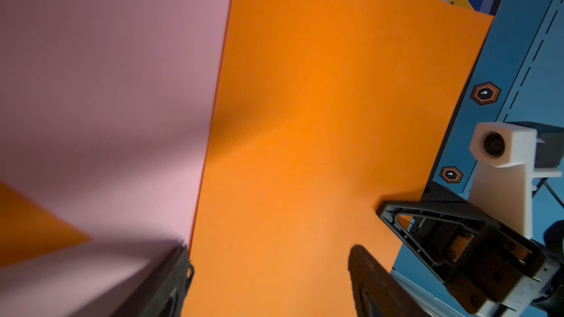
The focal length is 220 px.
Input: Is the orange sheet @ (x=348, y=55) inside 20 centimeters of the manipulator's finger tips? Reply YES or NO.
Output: YES
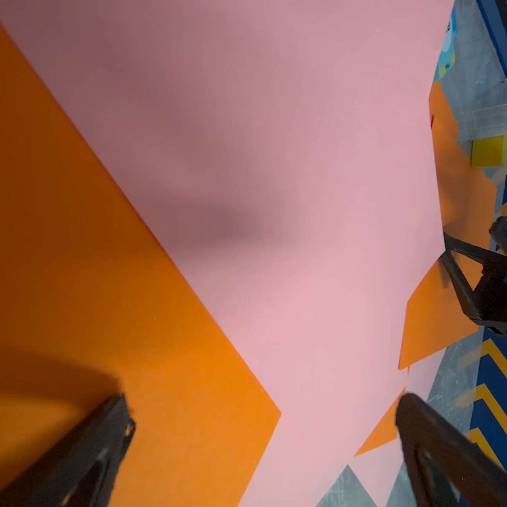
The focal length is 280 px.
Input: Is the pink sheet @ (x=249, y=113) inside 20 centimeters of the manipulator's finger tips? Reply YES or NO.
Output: YES
